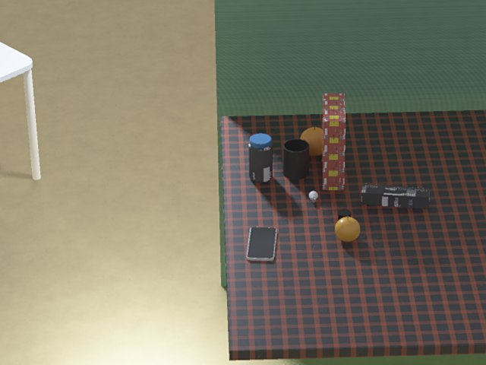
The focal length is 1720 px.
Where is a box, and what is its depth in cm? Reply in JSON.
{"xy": [395, 196], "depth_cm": 462.0}
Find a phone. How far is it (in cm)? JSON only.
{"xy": [261, 244], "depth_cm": 447.7}
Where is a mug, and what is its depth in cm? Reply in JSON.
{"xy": [295, 159], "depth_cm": 472.7}
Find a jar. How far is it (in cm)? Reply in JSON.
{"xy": [260, 158], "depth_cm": 470.4}
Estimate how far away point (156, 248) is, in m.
5.64
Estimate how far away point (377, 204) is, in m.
4.64
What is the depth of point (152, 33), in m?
6.97
